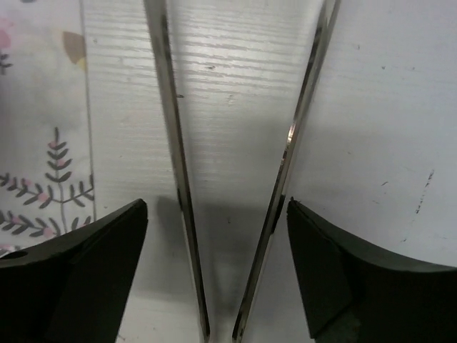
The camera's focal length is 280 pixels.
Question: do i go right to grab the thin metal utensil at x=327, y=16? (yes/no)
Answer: yes

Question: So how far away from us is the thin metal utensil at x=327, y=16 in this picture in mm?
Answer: 132

